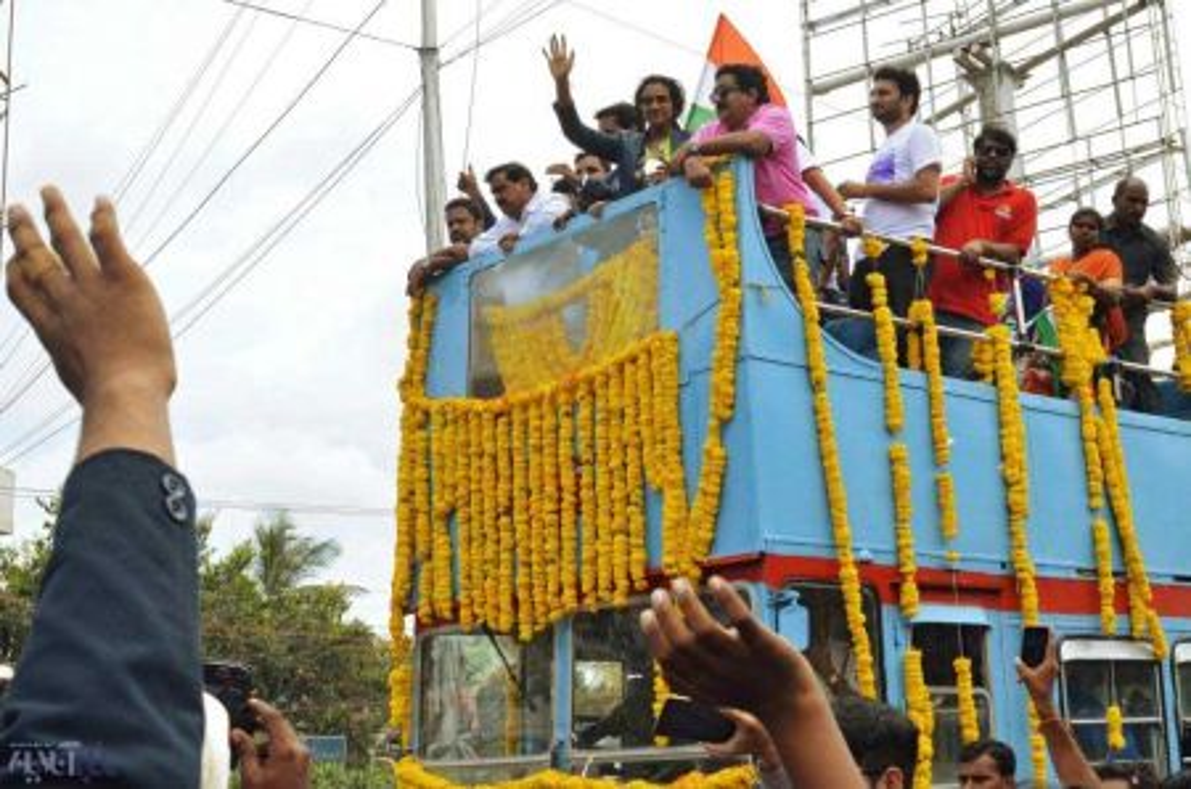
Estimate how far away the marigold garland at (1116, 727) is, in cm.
587.5
